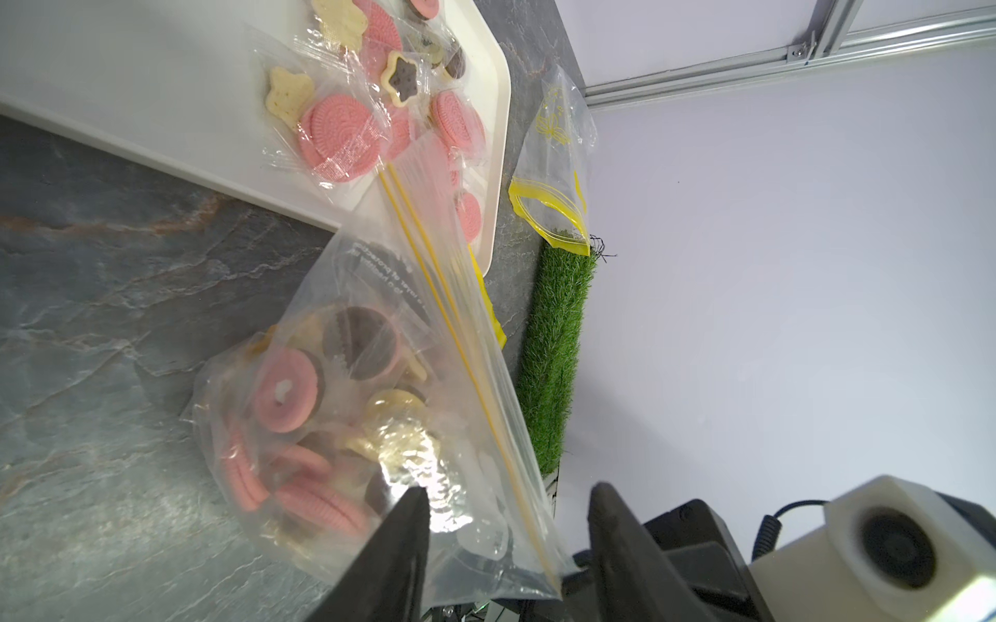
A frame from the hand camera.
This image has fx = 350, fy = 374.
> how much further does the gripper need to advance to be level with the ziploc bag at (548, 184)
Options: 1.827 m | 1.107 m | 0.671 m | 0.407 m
0.407 m
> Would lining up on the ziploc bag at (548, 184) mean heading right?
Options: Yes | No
Yes
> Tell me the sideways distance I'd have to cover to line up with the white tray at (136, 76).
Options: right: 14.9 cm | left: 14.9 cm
left: 14.9 cm
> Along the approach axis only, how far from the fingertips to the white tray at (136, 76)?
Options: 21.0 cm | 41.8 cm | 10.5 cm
10.5 cm
